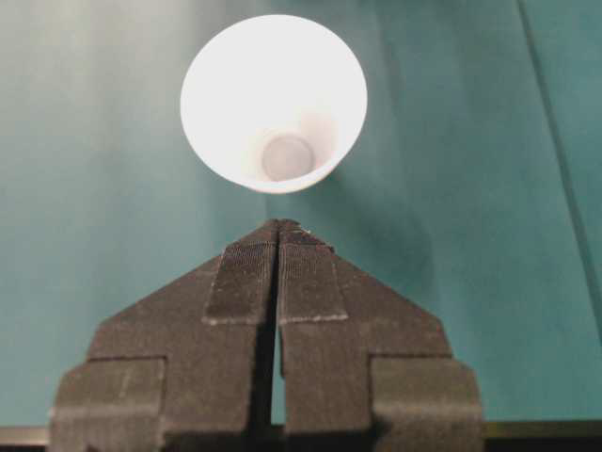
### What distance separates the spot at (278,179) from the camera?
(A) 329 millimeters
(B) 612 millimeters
A

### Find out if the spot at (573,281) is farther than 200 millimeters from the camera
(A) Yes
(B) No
A

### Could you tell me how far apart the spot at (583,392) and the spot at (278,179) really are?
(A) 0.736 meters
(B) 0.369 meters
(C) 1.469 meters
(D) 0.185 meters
D

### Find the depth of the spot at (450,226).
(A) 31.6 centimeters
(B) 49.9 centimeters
A

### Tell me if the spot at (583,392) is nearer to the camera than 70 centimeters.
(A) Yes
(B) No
A

